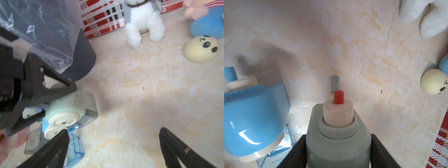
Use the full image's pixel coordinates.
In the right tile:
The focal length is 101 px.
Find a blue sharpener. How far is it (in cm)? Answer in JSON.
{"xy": [247, 118], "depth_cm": 9.8}
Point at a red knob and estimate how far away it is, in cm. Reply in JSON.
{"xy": [338, 96], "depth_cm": 8.1}
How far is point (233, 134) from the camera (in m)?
0.096
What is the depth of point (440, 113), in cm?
35.5
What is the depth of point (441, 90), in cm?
27.2
